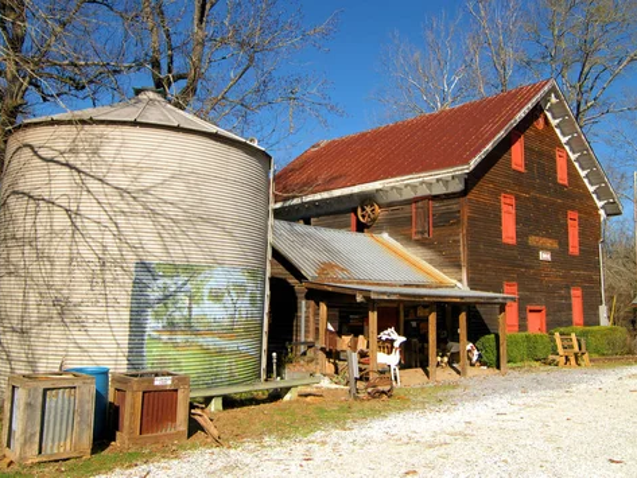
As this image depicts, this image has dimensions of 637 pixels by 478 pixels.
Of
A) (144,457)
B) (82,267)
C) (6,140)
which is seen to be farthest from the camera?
(6,140)

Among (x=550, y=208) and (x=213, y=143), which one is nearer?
(x=213, y=143)

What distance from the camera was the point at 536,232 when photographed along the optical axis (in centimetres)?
2209

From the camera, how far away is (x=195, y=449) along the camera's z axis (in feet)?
26.1

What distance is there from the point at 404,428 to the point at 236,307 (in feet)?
13.2

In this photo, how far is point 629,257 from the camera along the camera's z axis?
50.5 m

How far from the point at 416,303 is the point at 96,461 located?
11970mm

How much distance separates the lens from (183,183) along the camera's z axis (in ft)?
36.0

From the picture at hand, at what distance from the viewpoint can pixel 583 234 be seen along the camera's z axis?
2463 cm

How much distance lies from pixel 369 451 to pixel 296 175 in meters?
19.0

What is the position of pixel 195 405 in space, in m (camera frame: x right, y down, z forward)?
(-1.82, 2.48, 9.21)

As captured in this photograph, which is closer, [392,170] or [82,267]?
[82,267]

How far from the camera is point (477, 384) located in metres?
14.4

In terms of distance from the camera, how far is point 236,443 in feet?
27.0

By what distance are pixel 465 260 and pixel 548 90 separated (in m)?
7.98

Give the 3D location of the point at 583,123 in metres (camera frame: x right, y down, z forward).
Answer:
(15.23, -6.65, 35.25)

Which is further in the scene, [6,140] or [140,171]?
[6,140]

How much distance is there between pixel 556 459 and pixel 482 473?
1.17 metres

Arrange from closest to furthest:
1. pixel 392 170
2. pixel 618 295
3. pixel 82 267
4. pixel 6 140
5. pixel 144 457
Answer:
pixel 144 457, pixel 82 267, pixel 6 140, pixel 392 170, pixel 618 295

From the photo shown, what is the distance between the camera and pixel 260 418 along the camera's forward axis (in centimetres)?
999

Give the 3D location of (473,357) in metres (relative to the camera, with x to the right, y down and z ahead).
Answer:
(4.50, 3.44, 17.90)

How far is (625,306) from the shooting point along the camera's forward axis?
1436 inches

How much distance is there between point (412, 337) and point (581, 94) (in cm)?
2342
